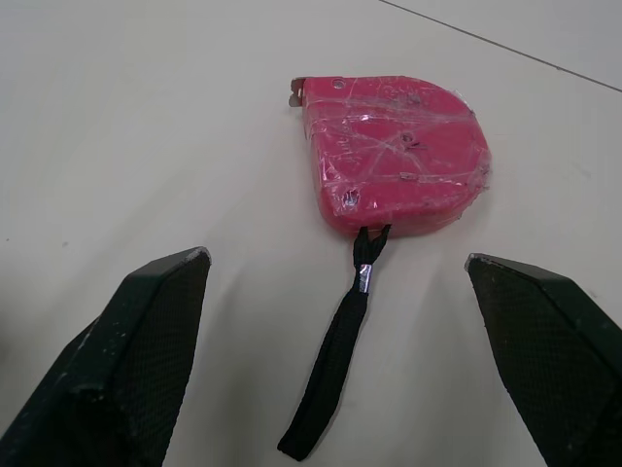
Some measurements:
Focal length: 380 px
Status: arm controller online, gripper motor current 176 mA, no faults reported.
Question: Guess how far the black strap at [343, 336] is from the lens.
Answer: 11 centimeters

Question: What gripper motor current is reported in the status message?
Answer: 176 mA

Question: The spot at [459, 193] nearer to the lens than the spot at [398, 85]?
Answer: yes

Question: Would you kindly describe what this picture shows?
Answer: A pinkish-red tape measure with a black wrist strap lies on a pale surface, with two dark gripper fingers visible at the lower left and right.

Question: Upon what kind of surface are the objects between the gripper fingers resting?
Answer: A plain white surface.

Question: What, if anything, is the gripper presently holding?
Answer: Nothing; the gripper is open.

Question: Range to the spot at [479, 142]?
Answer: 13 centimeters

